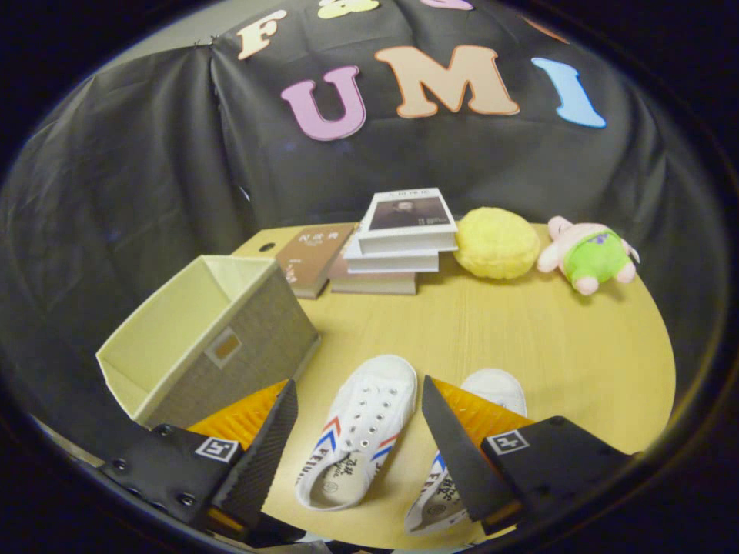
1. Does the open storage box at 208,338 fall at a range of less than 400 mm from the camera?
Yes
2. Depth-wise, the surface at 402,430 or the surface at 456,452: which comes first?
The surface at 456,452 is the nearer one.
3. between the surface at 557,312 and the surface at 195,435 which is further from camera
The surface at 557,312 is farther.
